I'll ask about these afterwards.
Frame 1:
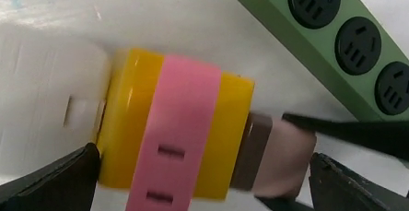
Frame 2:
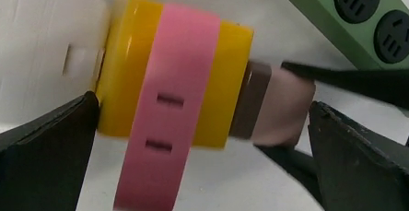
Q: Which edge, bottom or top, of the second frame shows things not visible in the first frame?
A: bottom
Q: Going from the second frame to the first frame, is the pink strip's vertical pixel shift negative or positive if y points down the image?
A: positive
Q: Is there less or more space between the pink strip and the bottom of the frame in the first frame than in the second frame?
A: less
